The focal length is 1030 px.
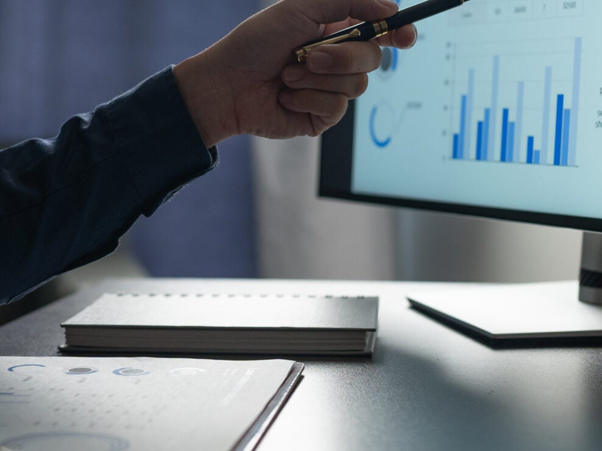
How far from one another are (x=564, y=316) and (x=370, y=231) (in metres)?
1.02

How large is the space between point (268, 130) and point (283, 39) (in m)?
0.08

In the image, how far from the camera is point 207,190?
6.31 ft

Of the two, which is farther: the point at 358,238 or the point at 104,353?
the point at 358,238

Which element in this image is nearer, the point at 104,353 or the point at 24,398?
the point at 24,398

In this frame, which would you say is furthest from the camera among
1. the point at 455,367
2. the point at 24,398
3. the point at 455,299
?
the point at 455,299

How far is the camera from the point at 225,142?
6.28ft

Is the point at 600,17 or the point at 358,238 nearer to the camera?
the point at 600,17

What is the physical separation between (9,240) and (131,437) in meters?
0.31

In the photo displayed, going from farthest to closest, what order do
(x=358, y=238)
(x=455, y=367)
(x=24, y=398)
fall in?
(x=358, y=238) > (x=455, y=367) > (x=24, y=398)

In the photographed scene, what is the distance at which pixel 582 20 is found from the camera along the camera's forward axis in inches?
31.0

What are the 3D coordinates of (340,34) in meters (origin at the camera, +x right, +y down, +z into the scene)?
(0.03, -0.15, 0.78)

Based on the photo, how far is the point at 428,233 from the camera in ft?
5.85

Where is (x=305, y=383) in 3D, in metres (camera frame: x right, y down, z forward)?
(0.00, 0.10, 0.66)

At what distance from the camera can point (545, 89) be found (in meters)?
0.82

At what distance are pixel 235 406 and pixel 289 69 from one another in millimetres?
332

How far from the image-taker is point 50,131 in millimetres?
1865

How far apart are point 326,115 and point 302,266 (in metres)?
1.05

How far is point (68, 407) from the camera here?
0.56 metres

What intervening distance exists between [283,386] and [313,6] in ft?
1.03

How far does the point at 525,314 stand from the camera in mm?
842

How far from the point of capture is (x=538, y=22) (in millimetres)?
817

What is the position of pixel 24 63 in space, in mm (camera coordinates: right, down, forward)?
(-505, -295, 1831)
